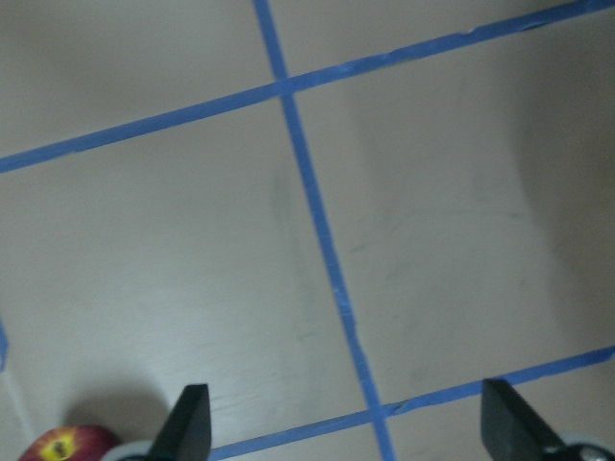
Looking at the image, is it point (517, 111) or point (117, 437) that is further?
point (117, 437)

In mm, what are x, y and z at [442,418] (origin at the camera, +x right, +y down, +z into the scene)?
(95, 133, 318)

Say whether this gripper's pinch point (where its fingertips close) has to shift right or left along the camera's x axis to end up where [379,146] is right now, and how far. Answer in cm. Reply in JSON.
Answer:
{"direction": "right", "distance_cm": 3.5}

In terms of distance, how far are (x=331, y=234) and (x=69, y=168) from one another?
18.2 cm

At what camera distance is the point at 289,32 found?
0.29 meters

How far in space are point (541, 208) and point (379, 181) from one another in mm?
112

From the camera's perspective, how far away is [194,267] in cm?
30.6

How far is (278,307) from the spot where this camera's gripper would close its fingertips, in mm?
152

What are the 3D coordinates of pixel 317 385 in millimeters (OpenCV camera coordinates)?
(6, 108, 315)

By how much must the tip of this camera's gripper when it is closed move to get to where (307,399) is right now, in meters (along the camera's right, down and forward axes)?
(-0.013, 0.061, 0.155)

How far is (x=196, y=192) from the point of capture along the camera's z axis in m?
0.30

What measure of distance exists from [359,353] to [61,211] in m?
0.23

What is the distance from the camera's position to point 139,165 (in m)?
0.30

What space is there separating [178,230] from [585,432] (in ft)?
1.06

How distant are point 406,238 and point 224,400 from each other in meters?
0.17

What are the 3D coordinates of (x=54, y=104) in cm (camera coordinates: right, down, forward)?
(-16.9, -8.5, 29.5)

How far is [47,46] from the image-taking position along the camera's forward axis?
291 millimetres

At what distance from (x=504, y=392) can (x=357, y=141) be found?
7.84 inches

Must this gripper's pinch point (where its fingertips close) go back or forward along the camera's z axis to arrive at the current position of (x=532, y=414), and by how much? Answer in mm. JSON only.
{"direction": "back", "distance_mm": 40}

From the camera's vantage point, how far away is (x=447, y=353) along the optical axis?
0.31 metres

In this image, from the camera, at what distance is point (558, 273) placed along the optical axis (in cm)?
30.7

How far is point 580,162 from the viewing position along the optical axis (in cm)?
29.9

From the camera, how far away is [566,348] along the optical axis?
12.31 inches
